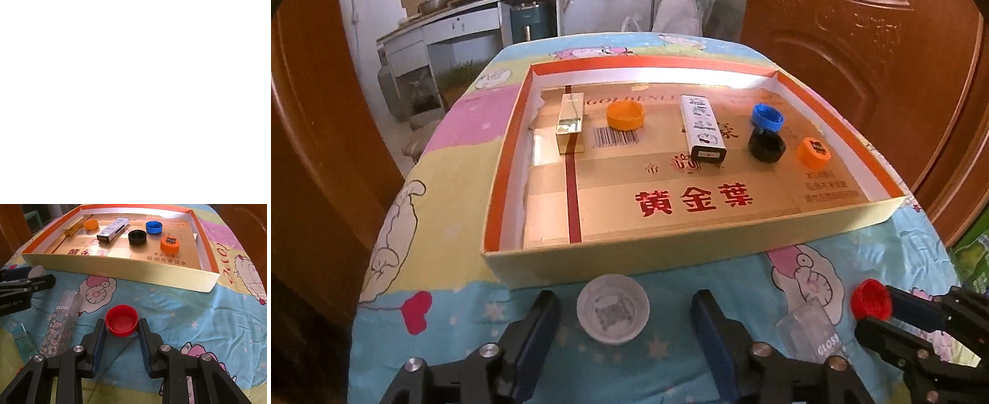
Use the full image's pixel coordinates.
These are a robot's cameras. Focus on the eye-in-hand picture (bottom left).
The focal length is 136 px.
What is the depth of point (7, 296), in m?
0.087
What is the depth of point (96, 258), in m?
0.149
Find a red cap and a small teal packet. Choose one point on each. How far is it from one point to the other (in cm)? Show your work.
Red cap: at (121, 321), depth ≈ 12.6 cm
Small teal packet: at (23, 337), depth ≈ 11.3 cm
Gap across the image ≈ 11.2 cm
Depth gap = 12.6 - 11.3 = 1.3 cm
Total distance = √(gap across the image² + depth gap²) = √(11.2² + 1.3²) = 11.3 cm
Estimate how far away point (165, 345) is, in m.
0.079
